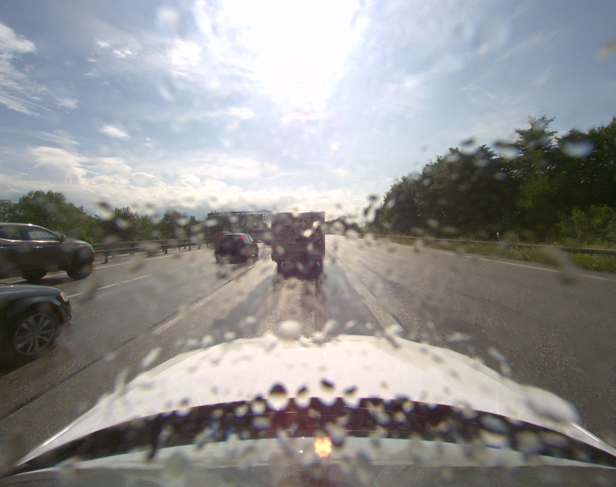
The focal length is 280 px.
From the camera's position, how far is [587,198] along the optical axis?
18727 millimetres

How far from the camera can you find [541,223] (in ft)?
55.0

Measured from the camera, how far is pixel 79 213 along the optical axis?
5729 centimetres

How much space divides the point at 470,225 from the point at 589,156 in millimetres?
8895

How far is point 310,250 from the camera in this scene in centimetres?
1080

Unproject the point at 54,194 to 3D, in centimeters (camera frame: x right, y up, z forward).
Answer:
(-4041, 773, 4439)

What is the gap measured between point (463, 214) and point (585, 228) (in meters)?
11.0

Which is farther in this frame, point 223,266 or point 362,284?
point 223,266

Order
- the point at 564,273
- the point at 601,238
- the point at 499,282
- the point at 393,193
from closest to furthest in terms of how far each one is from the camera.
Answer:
1. the point at 499,282
2. the point at 564,273
3. the point at 601,238
4. the point at 393,193

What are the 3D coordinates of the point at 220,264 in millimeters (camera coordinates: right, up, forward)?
(-4238, -964, 13523)

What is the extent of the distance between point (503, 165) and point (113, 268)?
27606mm

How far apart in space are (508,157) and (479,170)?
7.32ft

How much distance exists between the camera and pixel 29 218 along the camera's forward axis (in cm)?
3758

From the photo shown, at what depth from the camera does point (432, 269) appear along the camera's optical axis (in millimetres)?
10469

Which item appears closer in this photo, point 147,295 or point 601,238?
point 147,295

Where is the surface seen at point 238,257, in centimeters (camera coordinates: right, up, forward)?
(-354, -70, 1415)

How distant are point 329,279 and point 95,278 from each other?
26.0 ft

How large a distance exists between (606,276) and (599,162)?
57.7 feet

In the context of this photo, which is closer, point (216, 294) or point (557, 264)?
point (216, 294)

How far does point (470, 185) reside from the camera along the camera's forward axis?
23.5 m

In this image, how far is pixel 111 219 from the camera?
50.7 metres

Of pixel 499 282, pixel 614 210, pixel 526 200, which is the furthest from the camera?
pixel 526 200

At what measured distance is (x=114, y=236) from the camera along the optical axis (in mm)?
50861
